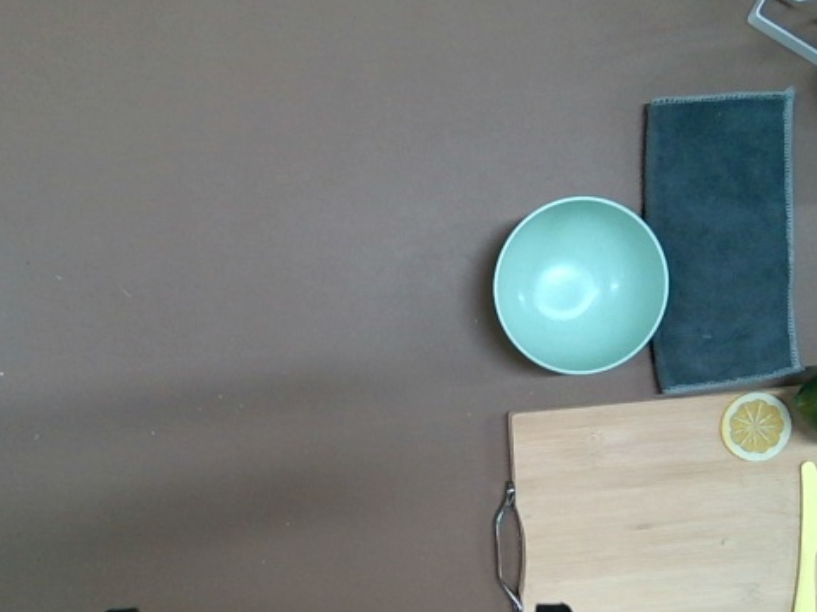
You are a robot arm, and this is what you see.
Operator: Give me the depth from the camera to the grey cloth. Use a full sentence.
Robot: Relative to the camera, the grey cloth sits at a depth of 54.5 cm.
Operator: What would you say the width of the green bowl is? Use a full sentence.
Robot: The real width of the green bowl is roughly 13.1 cm.
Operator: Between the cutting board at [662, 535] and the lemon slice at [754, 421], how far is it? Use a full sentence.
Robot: Taking depth into account, the lemon slice at [754, 421] and the cutting board at [662, 535] are 12.1 cm apart.
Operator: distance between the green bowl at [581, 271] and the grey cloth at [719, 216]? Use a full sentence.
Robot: The green bowl at [581, 271] and the grey cloth at [719, 216] are 12.5 cm apart.
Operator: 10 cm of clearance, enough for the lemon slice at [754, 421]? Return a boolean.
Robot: true
